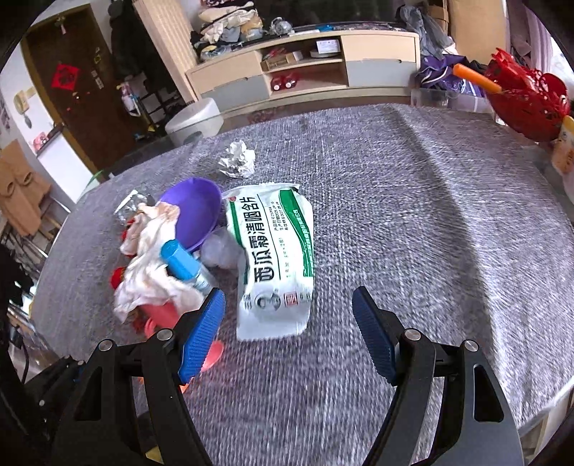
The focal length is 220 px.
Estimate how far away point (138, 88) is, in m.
1.369
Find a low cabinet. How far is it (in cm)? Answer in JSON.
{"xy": [305, 64], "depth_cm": 106.4}
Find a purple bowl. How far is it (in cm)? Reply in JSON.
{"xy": [193, 212], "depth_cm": 18.7}
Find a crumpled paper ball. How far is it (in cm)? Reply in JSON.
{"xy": [238, 159], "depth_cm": 21.7}
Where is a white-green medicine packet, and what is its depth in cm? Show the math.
Location: (274, 258)
Opposite edges: (238, 264), (313, 257)
Span in the image = √((313 − 238)² + (264 − 257)²) = 75 px
True span ≈ 4.8 cm
Distance = focal length × true span ÷ span in the image = 220 × 4.8 ÷ 75 = 14.1 cm
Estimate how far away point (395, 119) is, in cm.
23.9
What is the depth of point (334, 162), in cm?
21.4
